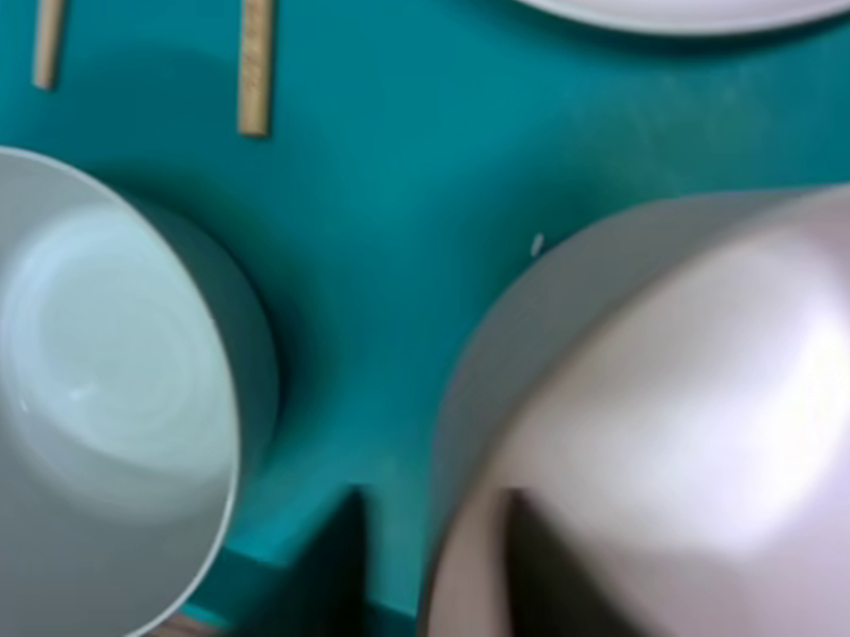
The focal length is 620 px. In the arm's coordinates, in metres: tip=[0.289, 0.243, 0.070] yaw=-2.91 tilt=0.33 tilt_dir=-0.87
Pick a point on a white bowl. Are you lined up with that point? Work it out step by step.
White bowl: pixel (50, 428)
Spot straight below the gripper: (475, 387)
Offset right in the picture ≈ -0.130 m
Offset up in the picture ≈ -0.019 m
Picture right, in the arm's axes = (cos(yaw), sin(yaw)) = (cos(-2.91), sin(-2.91)) = (-0.973, -0.230)
Picture up, in the arm's axes = (-sin(yaw), cos(yaw)) = (0.230, -0.973)
Move = offset right × picture right + offset up × picture up = -0.130 × (-0.973, -0.230) + (-0.019) × (0.230, -0.973) = (0.122, 0.048) m
Goal = tip + move = (0.289, 0.243) + (0.122, 0.048) = (0.411, 0.291) m
Distance to move = √(0.122² + 0.048²) = 0.131 m
Lined up (within 0.02 m)? 0.131 ≥ 0.02, so no
